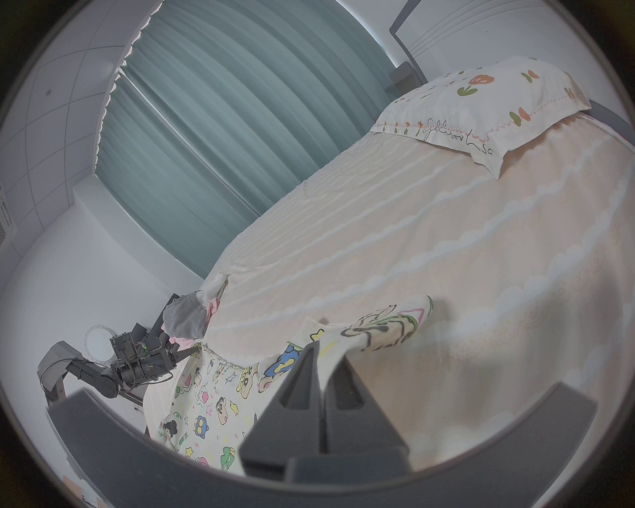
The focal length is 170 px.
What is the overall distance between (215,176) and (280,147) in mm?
687

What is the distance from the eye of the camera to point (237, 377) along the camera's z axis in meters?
0.207

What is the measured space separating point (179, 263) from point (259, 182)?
1868 millimetres

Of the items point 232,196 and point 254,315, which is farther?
point 232,196

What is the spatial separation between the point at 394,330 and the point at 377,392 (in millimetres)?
71

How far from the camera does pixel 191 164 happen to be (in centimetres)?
126.7

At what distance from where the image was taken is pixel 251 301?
36.6 cm

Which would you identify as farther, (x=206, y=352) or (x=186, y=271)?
(x=186, y=271)

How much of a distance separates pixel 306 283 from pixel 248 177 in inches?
56.06

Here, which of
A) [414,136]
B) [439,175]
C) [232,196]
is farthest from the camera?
[232,196]

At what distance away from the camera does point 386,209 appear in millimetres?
259

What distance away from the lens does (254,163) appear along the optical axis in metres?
1.277

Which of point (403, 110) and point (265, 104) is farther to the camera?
point (265, 104)

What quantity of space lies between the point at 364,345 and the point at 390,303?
0.093 meters

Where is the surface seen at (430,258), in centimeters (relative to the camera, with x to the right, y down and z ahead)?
(11.4, 0.4, 15.4)

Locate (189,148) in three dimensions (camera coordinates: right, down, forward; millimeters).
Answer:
(-1158, -961, 1165)

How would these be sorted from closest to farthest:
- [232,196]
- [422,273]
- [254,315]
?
[422,273], [254,315], [232,196]

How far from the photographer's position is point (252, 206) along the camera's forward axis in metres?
1.535

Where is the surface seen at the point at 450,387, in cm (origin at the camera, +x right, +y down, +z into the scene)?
(8.9, 8.8, 7.7)

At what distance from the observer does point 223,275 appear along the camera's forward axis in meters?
0.642

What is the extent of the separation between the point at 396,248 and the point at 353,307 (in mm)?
87

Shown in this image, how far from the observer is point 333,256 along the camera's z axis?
0.893 feet

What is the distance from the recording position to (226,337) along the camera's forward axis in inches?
13.09
